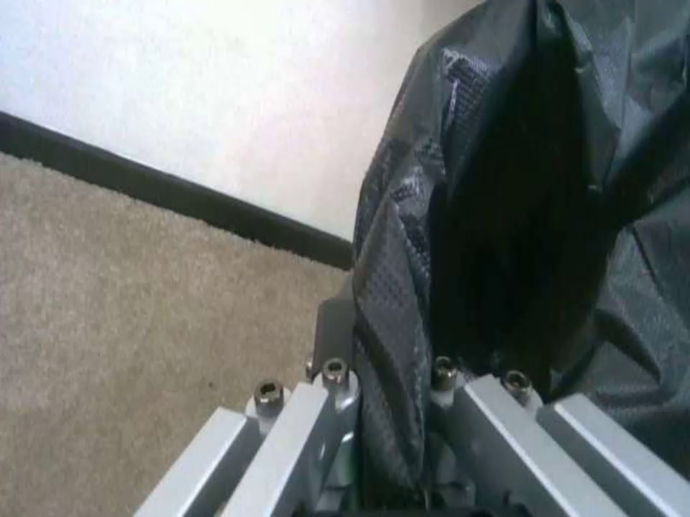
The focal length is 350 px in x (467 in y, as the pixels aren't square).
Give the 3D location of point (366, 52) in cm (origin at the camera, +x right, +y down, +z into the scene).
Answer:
(2.7, -18.7, 41.4)

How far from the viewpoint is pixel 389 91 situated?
443mm

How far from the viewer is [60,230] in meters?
0.471

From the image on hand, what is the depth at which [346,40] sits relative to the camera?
405 millimetres

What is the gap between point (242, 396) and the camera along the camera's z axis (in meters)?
0.479

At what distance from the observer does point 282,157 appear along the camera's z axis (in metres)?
0.504

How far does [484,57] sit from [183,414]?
45.1cm

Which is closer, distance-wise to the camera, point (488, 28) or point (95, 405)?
point (488, 28)

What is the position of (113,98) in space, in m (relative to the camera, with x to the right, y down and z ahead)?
(-0.297, -0.159, 0.447)

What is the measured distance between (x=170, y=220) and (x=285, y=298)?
0.201 meters

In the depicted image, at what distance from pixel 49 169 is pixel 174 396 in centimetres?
31.5

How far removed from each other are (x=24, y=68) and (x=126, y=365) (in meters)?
0.299

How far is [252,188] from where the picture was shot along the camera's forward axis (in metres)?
0.539

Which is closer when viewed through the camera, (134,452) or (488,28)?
(488,28)

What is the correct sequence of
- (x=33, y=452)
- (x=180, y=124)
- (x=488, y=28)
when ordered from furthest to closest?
(x=180, y=124), (x=33, y=452), (x=488, y=28)

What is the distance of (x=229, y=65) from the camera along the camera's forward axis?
16.64 inches

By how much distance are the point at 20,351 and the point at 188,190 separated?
249 mm

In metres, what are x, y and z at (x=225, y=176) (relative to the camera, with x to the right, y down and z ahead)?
(-0.178, -0.097, 0.524)

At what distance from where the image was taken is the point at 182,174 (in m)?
0.520

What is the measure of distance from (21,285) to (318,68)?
1.374 feet

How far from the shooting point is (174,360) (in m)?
0.462

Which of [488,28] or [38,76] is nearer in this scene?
[488,28]

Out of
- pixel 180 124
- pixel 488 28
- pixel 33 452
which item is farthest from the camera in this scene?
pixel 180 124
